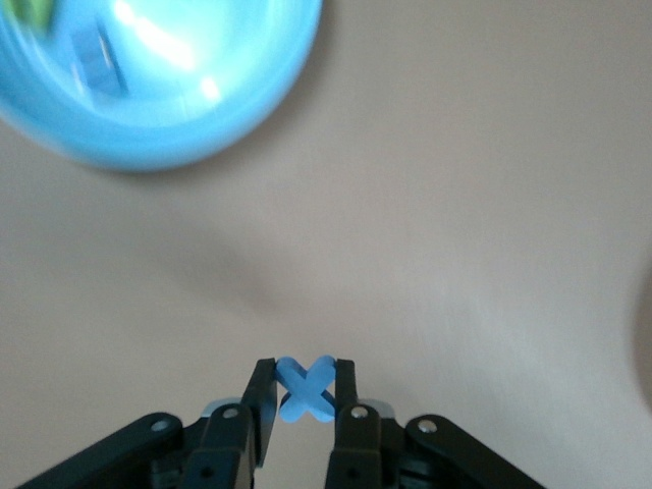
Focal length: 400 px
what depth is the spot at (606, 442) at
Round it. 26 centimetres
Report the depth value at the spot at (3, 341). Round it. 23 centimetres
Camera distance of the spot at (59, 147)? Round it. 23 centimetres
What distance is the spot at (560, 237) from the camera at? Round it. 24 centimetres
What depth does the camera see the spot at (99, 212) at? Round it. 23 centimetres
The spot at (560, 237) to the spot at (99, 212), how far? Round it. 28 centimetres
